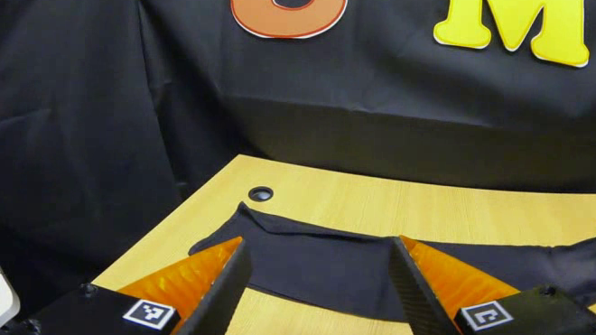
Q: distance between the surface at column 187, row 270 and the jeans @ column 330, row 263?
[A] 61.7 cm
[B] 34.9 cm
B
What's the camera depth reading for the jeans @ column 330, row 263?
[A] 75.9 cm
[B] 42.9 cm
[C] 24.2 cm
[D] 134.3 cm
B
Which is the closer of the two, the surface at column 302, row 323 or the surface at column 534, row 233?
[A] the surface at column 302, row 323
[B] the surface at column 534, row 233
A
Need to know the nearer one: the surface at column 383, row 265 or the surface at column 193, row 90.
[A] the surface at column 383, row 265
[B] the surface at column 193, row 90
A
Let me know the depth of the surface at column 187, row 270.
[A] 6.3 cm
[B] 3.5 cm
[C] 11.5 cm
C
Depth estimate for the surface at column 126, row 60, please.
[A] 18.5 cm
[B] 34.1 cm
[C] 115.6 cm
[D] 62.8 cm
D
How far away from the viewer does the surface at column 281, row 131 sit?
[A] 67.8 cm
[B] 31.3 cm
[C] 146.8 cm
A
